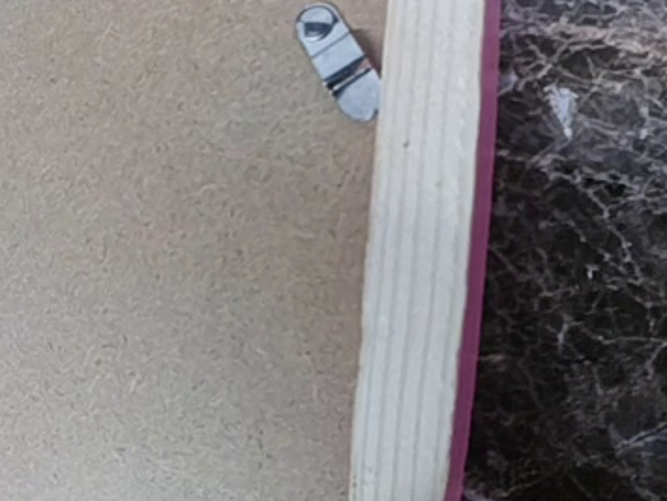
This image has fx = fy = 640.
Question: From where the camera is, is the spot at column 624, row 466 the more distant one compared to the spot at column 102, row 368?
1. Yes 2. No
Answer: 2.

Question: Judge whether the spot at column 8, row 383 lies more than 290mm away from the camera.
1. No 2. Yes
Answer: 1.

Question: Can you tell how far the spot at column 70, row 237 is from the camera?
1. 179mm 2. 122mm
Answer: 2.

